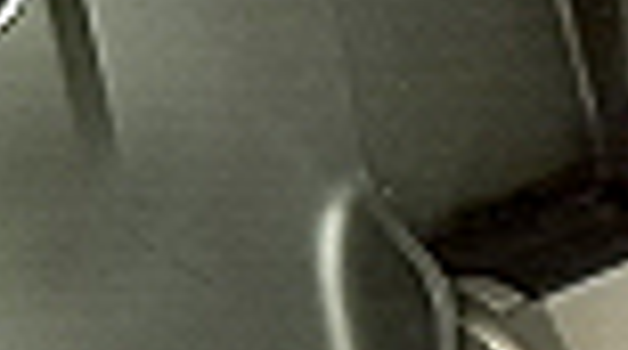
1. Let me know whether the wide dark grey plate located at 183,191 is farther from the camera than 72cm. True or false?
false
